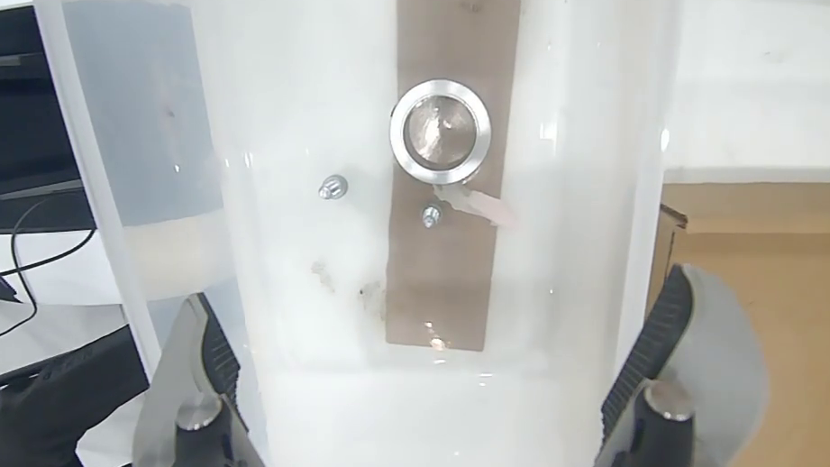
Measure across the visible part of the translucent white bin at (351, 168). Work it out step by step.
Actual span: about 25.6 cm
Endpoints: (82, 168), (661, 168)
Span in the image = 661 - 82 = 579 px
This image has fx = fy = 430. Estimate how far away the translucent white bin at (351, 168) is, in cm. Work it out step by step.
Depth = focal length * actual span / span in the image = 430 * 25.6 / 579 = 19.0 cm
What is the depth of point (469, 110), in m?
0.21
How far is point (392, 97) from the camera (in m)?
0.22
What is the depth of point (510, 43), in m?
0.21
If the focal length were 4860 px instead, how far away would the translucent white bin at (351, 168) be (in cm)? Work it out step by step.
Depth = focal length * actual span / span in the image = 4860 * 25.6 / 579 = 214.9 cm
